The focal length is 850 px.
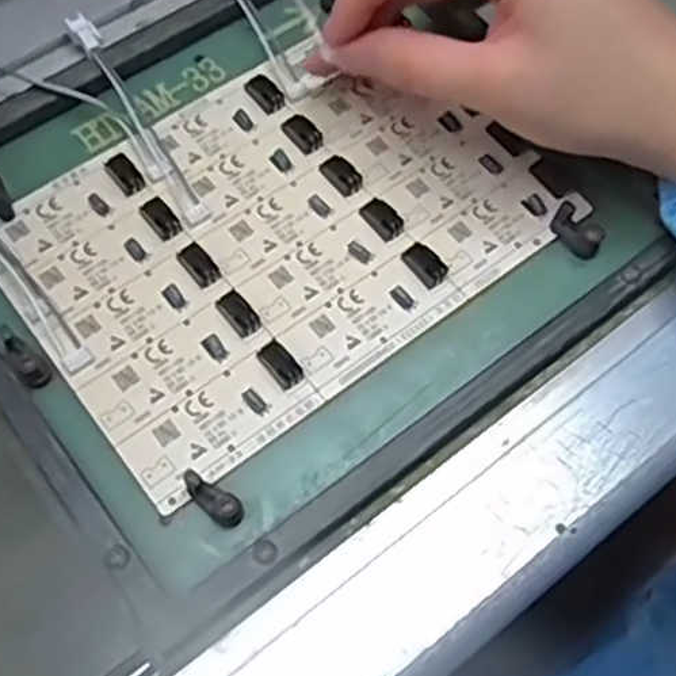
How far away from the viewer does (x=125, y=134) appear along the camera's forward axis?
1.063 feet

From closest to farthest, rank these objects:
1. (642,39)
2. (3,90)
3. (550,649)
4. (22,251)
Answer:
(642,39)
(22,251)
(3,90)
(550,649)

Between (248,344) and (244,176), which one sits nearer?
(248,344)

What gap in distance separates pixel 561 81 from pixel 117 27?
0.586ft

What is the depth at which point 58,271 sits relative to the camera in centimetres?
30.0

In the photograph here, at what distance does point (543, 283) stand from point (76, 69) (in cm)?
19.3

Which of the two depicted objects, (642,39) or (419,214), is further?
(419,214)

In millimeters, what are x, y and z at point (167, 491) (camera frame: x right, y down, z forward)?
(-55, 49, 272)

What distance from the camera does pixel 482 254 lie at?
316mm

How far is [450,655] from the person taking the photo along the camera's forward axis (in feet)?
0.816

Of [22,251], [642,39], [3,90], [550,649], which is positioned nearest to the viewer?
[642,39]

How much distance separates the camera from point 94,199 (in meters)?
0.312

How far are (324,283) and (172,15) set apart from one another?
12.9cm

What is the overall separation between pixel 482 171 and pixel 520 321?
0.064 meters

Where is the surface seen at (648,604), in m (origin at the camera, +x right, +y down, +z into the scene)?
(0.199, 0.172, 0.554)

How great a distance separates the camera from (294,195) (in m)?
0.321

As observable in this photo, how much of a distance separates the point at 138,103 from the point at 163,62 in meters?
0.023

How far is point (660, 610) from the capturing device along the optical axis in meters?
0.552

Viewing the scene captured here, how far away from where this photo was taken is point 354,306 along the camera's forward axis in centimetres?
30.4

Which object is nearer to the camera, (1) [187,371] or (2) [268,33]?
(1) [187,371]

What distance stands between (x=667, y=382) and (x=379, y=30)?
6.06 inches

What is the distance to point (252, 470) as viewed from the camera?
0.276m

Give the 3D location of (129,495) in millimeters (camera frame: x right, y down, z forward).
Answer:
(-66, 50, 270)
